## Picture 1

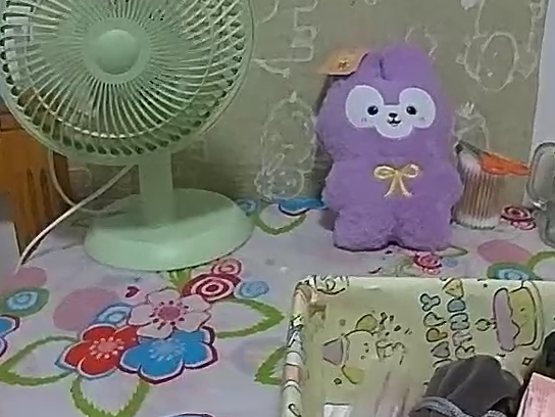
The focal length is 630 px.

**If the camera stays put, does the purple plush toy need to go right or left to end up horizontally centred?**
left

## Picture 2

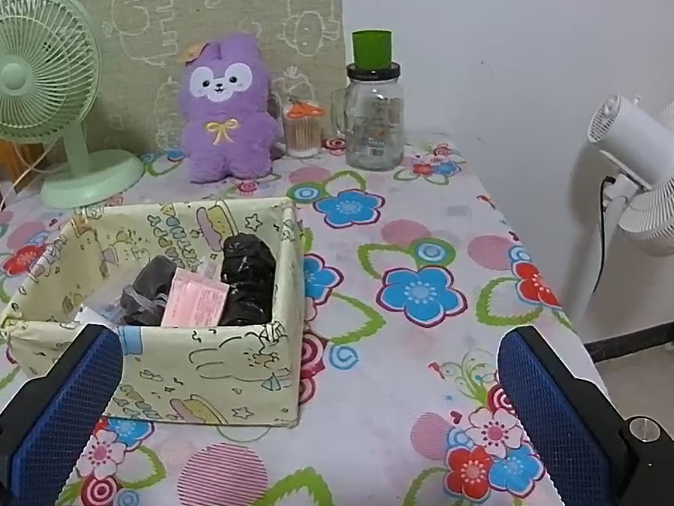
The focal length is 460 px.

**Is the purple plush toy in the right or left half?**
left

